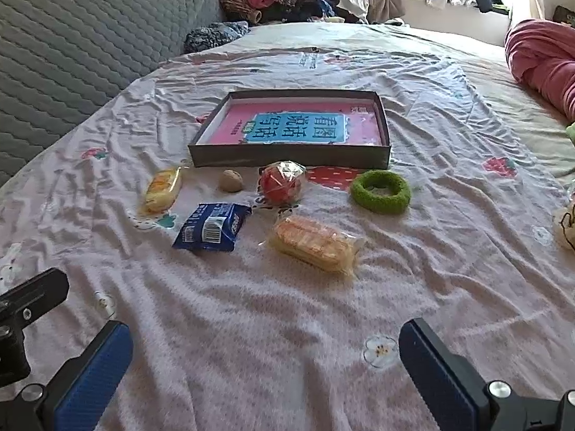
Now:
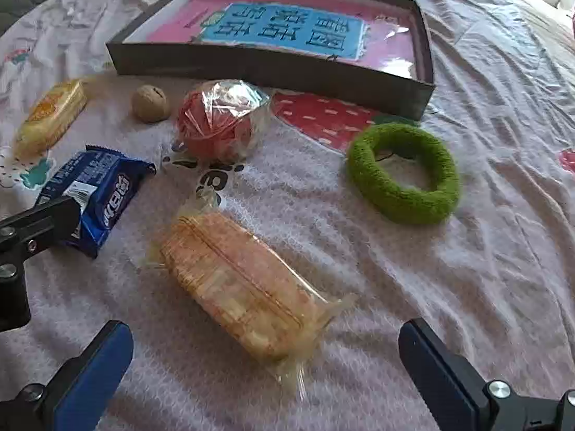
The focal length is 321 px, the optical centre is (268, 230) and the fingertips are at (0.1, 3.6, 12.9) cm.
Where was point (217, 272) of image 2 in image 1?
[305, 236]
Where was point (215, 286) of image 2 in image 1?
[305, 241]
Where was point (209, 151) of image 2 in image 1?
[283, 196]
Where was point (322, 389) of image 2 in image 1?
[363, 282]
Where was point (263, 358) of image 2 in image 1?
[332, 266]
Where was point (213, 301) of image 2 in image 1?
[306, 245]
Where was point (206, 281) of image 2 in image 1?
[301, 240]
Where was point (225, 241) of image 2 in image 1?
[305, 225]
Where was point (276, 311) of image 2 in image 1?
[335, 243]
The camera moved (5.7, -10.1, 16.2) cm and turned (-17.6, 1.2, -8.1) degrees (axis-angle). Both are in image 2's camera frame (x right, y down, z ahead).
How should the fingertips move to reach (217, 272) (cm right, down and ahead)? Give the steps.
Same point in image 1: (305, 236)
Lens distortion: small
With the camera's turn undone = (305, 236) rotated by (17.6, -1.2, 8.1) degrees = (305, 140)
Shift in y = 140 − 272 = -132 px
Pixels from centre = 140 − 230 = -90 px
Depth = (focal length × move down − pixels from centre × move ahead) ÷ shift = (321 × (-10.1) − (-90) × 16.2) ÷ (-132) = (-3242.1 − (-1458)) ÷ (-132) = -1784.1 ÷ (-132) = 13.5 cm
Right of the camera = (x − centre x) × depth ÷ focal length = (217 − 268) × 13.5 ÷ 321 = -2.1 cm
Down from the camera = (y − centre y) × depth ÷ focal length = (272 − 230) × 13.5 ÷ 321 = 1.8 cm
Offset = (right, down, depth) − fingertips = (-2.1, 1.8, 13.5) − (0.1, 3.6, 12.9) = (-2.2, -1.8, 0.6) cm
Between the fingers? maybe
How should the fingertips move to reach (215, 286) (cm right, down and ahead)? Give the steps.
Same point in image 1: (305, 241)
Lens distortion: small
With the camera's turn undone = (305, 241) rotated by (17.6, -1.2, 8.1) degrees = (305, 146)
Shift in y = 146 − 286 = -140 px
Pixels from centre = 146 − 230 = -84 px
Depth = (focal length × move down − pixels from centre × move ahead) ÷ shift = (321 × (-10.1) − (-84) × 16.2) ÷ (-140) = (-3242.1 − (-1360.8)) ÷ (-140) = -1881.3 ÷ (-140) = 13.4 cm
Right of the camera = (x − centre x) × depth ÷ focal length = (215 − 268) × 13.4 ÷ 321 = -2.2 cm
Down from the camera = (y − centre y) × depth ÷ focal length = (286 − 230) × 13.4 ÷ 321 = 2.3 cm
Offset = (right, down, depth) − fingertips = (-2.2, 2.3, 13.4) − (0.1, 3.6, 12.9) = (-2.3, -1.3, 0.5) cm
Between the fingers? maybe
